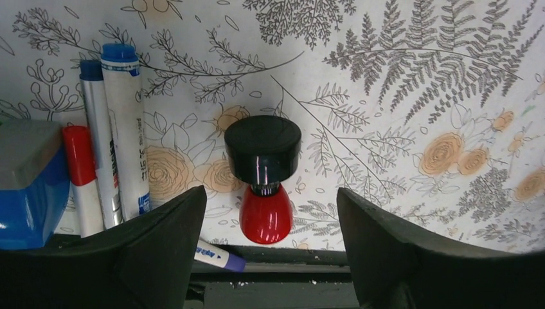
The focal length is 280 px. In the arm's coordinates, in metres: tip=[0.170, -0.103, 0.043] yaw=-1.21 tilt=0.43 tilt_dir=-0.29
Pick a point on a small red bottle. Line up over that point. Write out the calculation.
Small red bottle: pixel (265, 218)
Going straight down, the gripper lands at: (266, 183)
Gap right in the picture ~ -0.003 m
Gap up in the picture ~ -0.024 m
Picture right, in the arm's axes = (cos(yaw), sin(yaw)) = (cos(-1.21), sin(-1.21)) = (0.353, -0.936)
Picture up, in the arm's axes = (-sin(yaw), cos(yaw)) = (0.936, 0.353)
Move = gap right * picture right + gap up * picture up = -0.003 * (0.353, -0.936) + (-0.024) * (0.936, 0.353) = (-0.024, -0.006) m
New position = tip + move = (0.170, -0.103) + (-0.024, -0.006) = (0.146, -0.109) m
Distance to move = sqrt((-0.024)**2 + (-0.006)**2) = 0.025 m
Lined up before the move (within 0.02 m)? 0.025 >= 0.02, so no
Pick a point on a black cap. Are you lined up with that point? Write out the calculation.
Black cap: pixel (262, 150)
Going straight down, the gripper lands at: (266, 183)
Gap right in the picture ~ -0.005 m
Gap up in the picture ~ 0.027 m
Picture right, in the arm's axes = (cos(yaw), sin(yaw)) = (cos(-1.21), sin(-1.21)) = (0.353, -0.936)
Picture up, in the arm's axes = (-sin(yaw), cos(yaw)) = (0.936, 0.353)
Move = gap right * picture right + gap up * picture up = -0.005 * (0.353, -0.936) + 0.027 * (0.936, 0.353) = (0.024, 0.014) m
New position = tip + move = (0.170, -0.103) + (0.024, 0.014) = (0.194, -0.089) m
Distance to move = sqrt(0.024**2 + 0.014**2) = 0.028 m
Lined up (within 0.02 m)? 0.028 >= 0.02, so no
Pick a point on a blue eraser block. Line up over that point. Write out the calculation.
Blue eraser block: pixel (28, 194)
Going straight down, the gripper lands at: (266, 183)
Gap right in the picture ~ -0.104 m
Gap up in the picture ~ 0.021 m (measured parallel to the ground, though from here the point appears below the landing spot)
Picture right, in the arm's axes = (cos(yaw), sin(yaw)) = (cos(-1.21), sin(-1.21)) = (0.353, -0.936)
Picture up, in the arm's axes = (-sin(yaw), cos(yaw)) = (0.936, 0.353)
Move = gap right * picture right + gap up * picture up = -0.104 * (0.353, -0.936) + 0.021 * (0.936, 0.353) = (-0.017, 0.105) m
New position = tip + move = (0.170, -0.103) + (-0.017, 0.105) = (0.153, 0.002) m
Distance to move = sqrt((-0.017)**2 + 0.105**2) = 0.106 m
Lined up before the move (within 0.02 m)? 0.106 >= 0.02, so no
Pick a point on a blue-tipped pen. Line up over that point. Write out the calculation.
Blue-tipped pen: pixel (219, 258)
Going straight down, the gripper lands at: (266, 183)
Gap right in the picture ~ -0.032 m
Gap up in the picture ~ -0.085 m
Picture right, in the arm's axes = (cos(yaw), sin(yaw)) = (cos(-1.21), sin(-1.21)) = (0.353, -0.936)
Picture up, in the arm's axes = (-sin(yaw), cos(yaw)) = (0.936, 0.353)
Move = gap right * picture right + gap up * picture up = -0.032 * (0.353, -0.936) + (-0.085) * (0.936, 0.353) = (-0.091, 0.000) m
New position = tip + move = (0.170, -0.103) + (-0.091, 0.000) = (0.079, -0.103) m
Distance to move = sqrt((-0.091)**2 + 0.000**2) = 0.091 m
Lined up before the move (within 0.02 m)? 0.091 >= 0.02, so no
